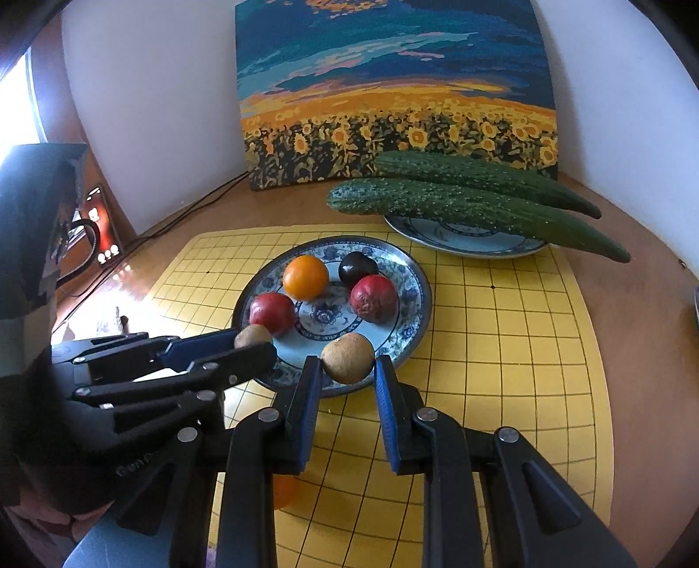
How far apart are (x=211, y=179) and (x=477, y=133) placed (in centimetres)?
48.2

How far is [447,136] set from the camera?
31.8 cm

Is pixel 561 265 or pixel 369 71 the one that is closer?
pixel 561 265

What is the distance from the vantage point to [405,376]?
0.520 feet

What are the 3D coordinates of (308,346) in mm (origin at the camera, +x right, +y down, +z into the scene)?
(-28, 43, 182)

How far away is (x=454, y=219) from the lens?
0.203m

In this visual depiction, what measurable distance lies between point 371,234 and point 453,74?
27.1 centimetres

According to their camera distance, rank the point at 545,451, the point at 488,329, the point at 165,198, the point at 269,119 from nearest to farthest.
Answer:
the point at 545,451
the point at 488,329
the point at 269,119
the point at 165,198

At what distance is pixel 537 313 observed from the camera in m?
0.168

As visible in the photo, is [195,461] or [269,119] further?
[269,119]

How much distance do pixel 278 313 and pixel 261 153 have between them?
33.0 centimetres

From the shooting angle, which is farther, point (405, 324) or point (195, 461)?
point (405, 324)

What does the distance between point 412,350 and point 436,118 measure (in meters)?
0.322

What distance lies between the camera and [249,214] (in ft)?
1.197

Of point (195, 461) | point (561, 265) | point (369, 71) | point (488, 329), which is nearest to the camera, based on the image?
point (195, 461)

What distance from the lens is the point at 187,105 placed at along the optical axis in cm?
35.9

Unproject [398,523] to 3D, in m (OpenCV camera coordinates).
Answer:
(0.025, 0.122, 0.096)

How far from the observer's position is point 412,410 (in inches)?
3.12

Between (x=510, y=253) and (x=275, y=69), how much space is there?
1.374 feet

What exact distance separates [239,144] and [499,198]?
1.538 feet

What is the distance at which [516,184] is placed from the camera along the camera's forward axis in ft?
0.738

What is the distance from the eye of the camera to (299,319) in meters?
0.200

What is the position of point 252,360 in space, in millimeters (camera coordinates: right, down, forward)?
(-51, 40, 133)
